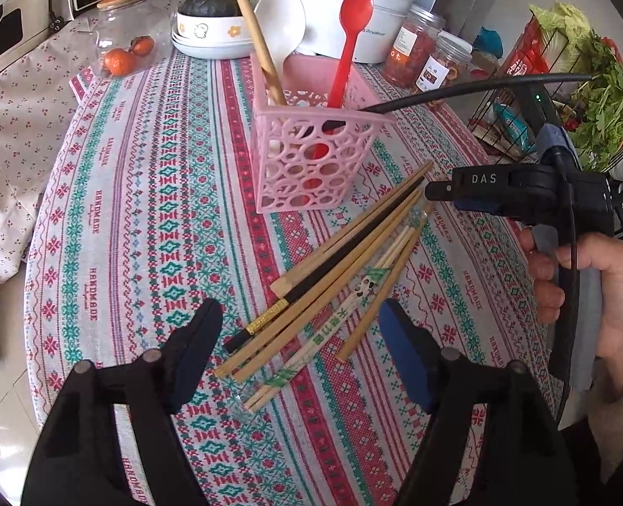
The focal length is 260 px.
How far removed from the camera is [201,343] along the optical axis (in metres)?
0.083

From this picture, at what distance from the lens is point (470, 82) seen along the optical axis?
0.281 feet

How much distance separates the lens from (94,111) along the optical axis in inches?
7.65

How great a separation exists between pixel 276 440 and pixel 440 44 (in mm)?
464

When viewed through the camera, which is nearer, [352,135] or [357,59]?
[352,135]

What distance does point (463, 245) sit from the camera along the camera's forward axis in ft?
0.752

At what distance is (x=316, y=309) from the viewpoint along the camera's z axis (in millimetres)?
170

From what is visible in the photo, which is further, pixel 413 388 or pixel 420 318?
pixel 420 318

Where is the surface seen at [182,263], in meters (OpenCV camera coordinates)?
(-0.089, 0.008, 0.165)

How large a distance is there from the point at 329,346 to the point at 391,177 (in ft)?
0.565

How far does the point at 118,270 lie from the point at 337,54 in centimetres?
39.6

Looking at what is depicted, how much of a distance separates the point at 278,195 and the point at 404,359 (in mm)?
135

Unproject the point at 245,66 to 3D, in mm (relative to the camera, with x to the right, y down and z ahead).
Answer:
(-88, -252, 280)

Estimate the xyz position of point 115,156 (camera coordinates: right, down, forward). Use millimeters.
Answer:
(-183, -88, 180)

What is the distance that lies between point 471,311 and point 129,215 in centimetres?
30.1

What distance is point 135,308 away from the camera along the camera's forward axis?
0.144 m

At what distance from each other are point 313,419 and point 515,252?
283mm

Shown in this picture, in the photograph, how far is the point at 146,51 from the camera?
24.7 cm

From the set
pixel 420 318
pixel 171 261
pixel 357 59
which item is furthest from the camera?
pixel 357 59

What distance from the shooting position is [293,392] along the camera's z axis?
148 millimetres

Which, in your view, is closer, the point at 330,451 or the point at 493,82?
the point at 493,82

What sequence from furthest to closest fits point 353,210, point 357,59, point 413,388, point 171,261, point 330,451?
point 357,59, point 353,210, point 171,261, point 330,451, point 413,388

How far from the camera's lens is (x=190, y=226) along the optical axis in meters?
0.178
